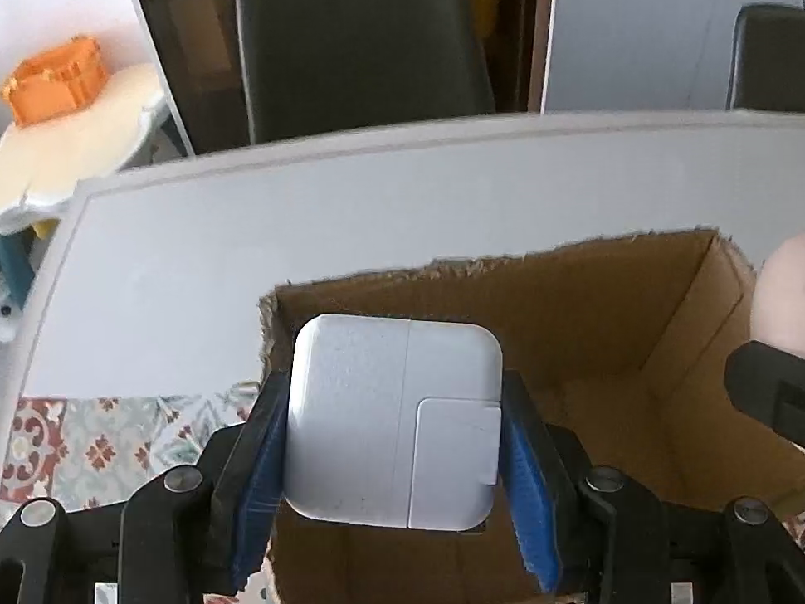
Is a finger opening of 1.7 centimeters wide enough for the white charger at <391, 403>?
No
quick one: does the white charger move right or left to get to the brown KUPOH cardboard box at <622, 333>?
Right
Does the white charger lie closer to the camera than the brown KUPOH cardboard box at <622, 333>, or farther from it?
Closer
